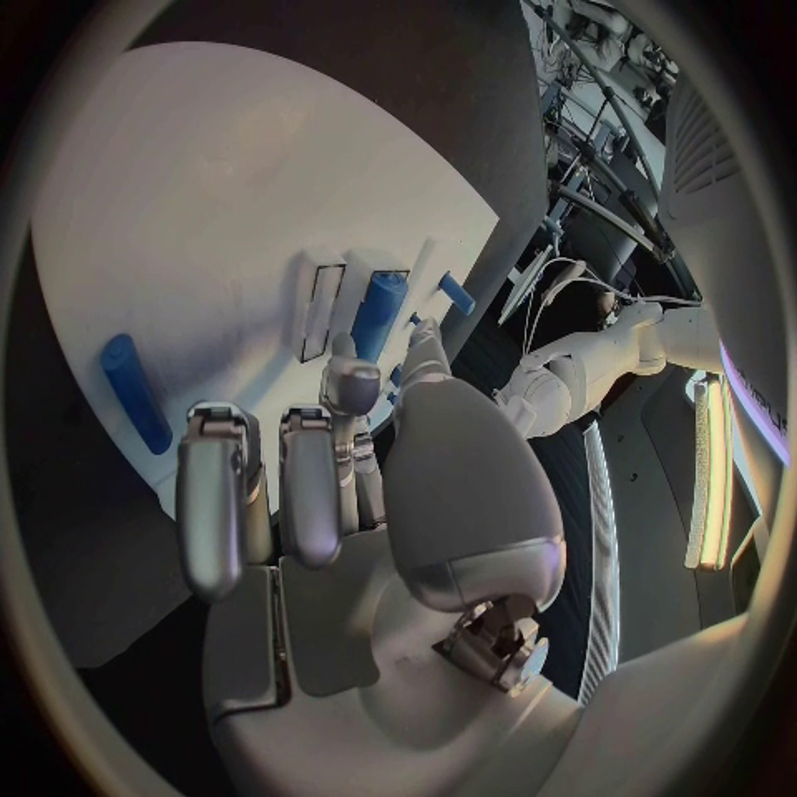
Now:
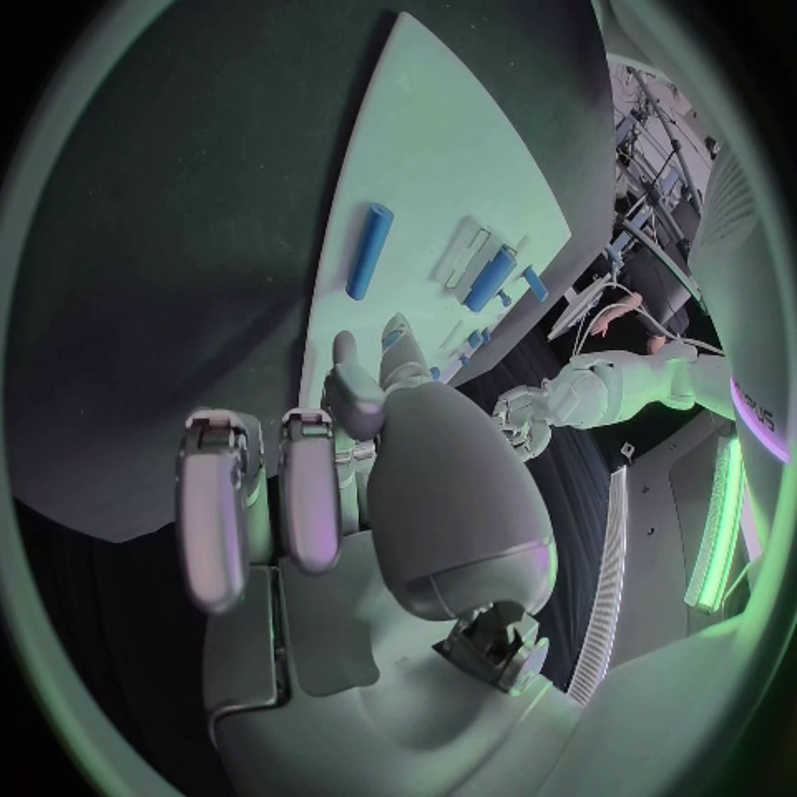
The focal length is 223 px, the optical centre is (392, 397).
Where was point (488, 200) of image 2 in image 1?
[332, 214]
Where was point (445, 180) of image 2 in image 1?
[221, 228]
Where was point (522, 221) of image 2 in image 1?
[414, 222]
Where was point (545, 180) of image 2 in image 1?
[438, 153]
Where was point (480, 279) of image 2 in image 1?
[361, 325]
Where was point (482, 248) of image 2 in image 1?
[340, 289]
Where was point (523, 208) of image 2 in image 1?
[410, 203]
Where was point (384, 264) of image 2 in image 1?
[193, 382]
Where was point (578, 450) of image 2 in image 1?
hidden
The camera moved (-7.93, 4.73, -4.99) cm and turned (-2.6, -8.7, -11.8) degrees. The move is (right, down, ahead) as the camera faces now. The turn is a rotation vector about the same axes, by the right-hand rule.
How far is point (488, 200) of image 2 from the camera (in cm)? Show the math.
Same point in image 1: (332, 214)
Lens distortion: too large to triangulate
Depth ~ 14.7 cm
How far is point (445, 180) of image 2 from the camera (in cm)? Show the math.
Same point in image 1: (221, 228)
Lens distortion: too large to triangulate
Depth ~ 11.8 cm
